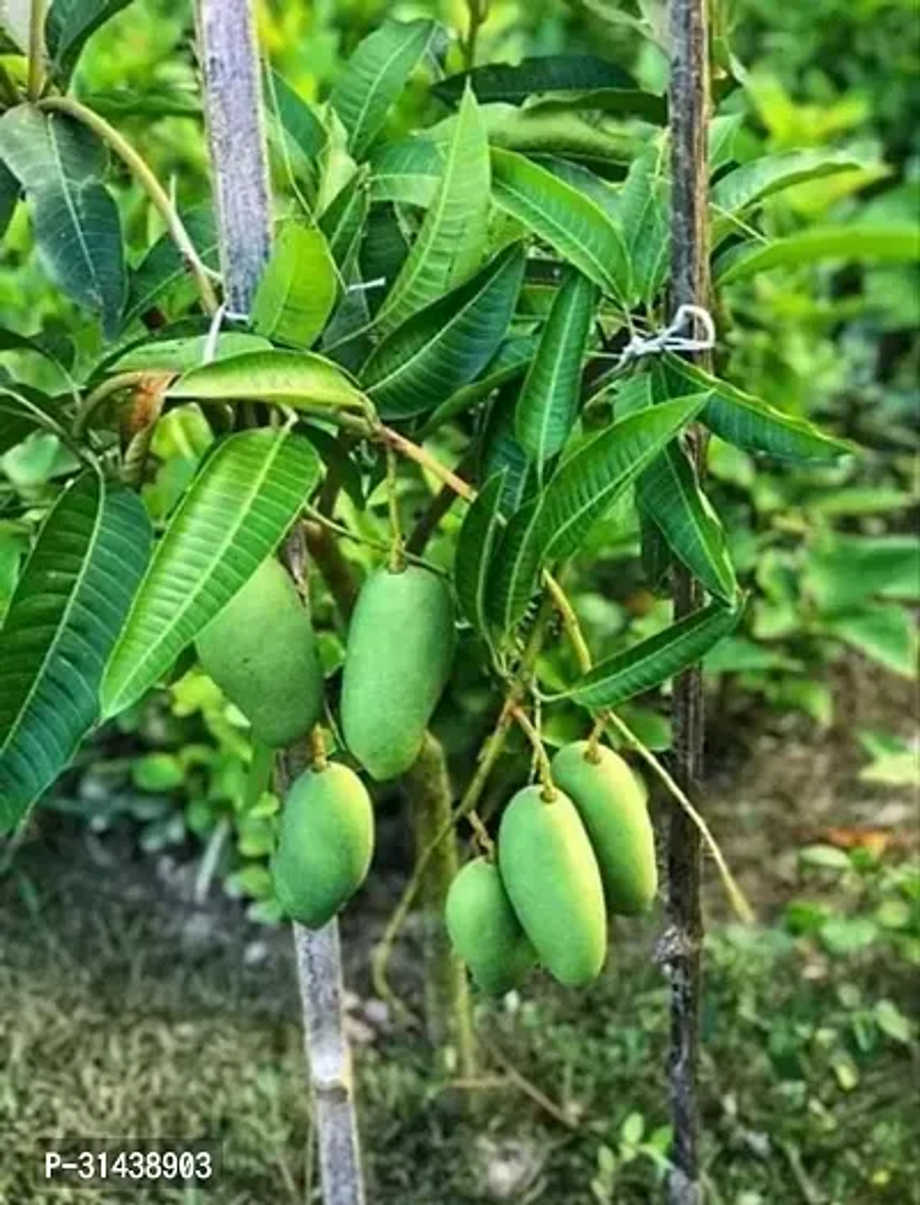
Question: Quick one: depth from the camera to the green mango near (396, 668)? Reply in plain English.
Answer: Measured from the camera, the green mango near (396, 668) is 143.5 centimetres away.

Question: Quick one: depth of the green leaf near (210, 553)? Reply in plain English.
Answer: Measured from the camera, the green leaf near (210, 553) is 138.0 centimetres away.

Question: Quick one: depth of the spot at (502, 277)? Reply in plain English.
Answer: Measured from the camera, the spot at (502, 277) is 149.7 centimetres away.

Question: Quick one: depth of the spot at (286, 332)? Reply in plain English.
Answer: Measured from the camera, the spot at (286, 332) is 146.3 centimetres away.

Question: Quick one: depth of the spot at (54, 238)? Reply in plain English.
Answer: Measured from the camera, the spot at (54, 238) is 153.7 centimetres away.

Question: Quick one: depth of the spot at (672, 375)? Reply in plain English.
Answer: Measured from the camera, the spot at (672, 375) is 151.0 centimetres away.

